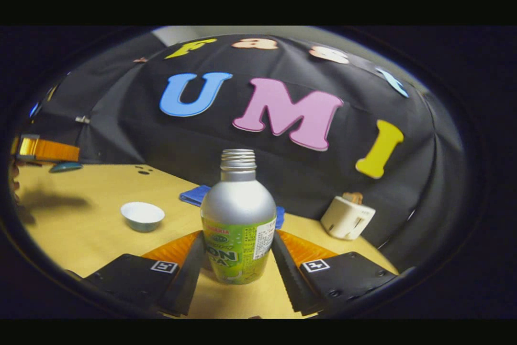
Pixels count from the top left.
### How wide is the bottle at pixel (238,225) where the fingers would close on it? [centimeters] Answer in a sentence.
From the image, the width of the bottle at pixel (238,225) is estimated at 6.3 centimeters.

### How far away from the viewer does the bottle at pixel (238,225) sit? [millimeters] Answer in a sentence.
From the lens, the bottle at pixel (238,225) is about 103 millimeters away.

